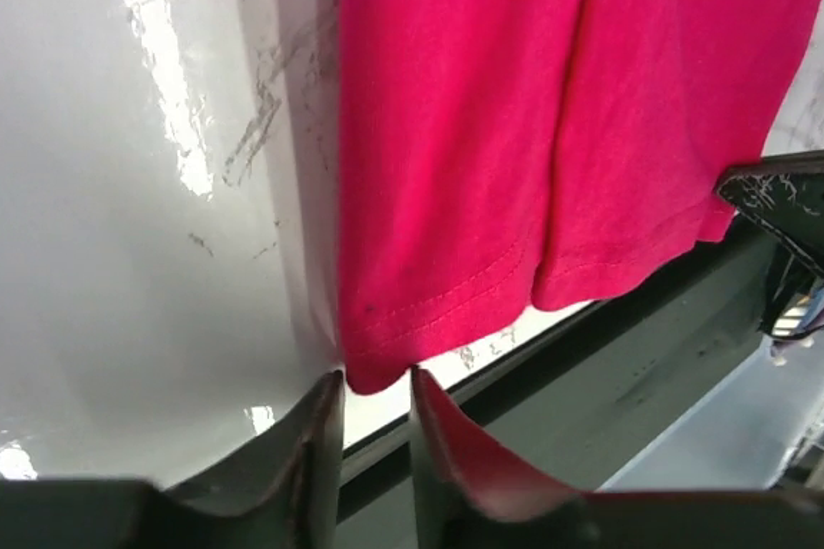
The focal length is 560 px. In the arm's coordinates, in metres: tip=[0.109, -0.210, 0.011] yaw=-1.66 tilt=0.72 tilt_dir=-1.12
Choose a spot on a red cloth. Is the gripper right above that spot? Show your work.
Red cloth: at (683, 56)
Where the gripper would land: (369, 379)
Offset right in the image: about 0.117 m
Offset up in the image: about 0.073 m
Image right, in the arm's axes = (cos(yaw), sin(yaw)) = (cos(-1.66), sin(-1.66)) = (-0.089, -0.996)
Image up, in the arm's axes = (-sin(yaw), cos(yaw)) = (0.996, -0.089)
Move = offset right * image right + offset up * image up = 0.117 * (-0.089, -0.996) + 0.073 * (0.996, -0.089) = (0.062, -0.123) m
Goal = tip + move = (0.109, -0.210) + (0.062, -0.123) = (0.171, -0.333) m
Distance to move = sqrt(0.062^2 + (-0.123)^2) = 0.138 m
Lined up (within 0.02 m)? 0.138 >= 0.02, so no
